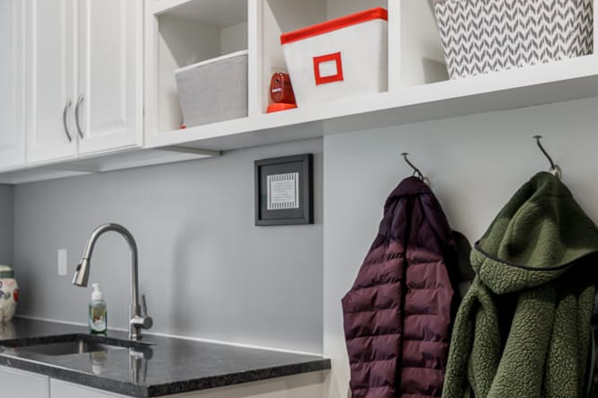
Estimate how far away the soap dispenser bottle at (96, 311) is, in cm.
297.5
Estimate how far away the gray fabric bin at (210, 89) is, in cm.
221.1
